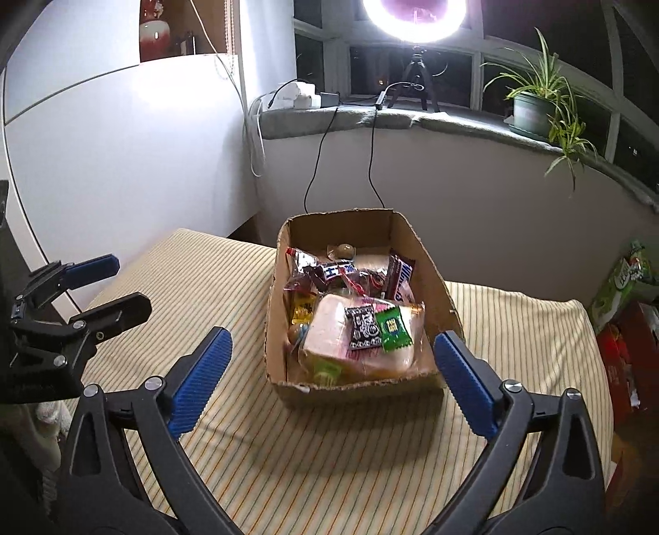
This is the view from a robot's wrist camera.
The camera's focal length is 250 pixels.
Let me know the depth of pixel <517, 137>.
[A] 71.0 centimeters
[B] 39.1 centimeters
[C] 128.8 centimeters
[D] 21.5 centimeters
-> [B] 39.1 centimeters
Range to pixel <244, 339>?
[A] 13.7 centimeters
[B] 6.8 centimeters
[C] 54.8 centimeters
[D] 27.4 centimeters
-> [D] 27.4 centimeters
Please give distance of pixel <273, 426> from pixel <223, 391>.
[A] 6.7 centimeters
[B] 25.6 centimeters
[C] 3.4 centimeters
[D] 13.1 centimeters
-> [A] 6.7 centimeters
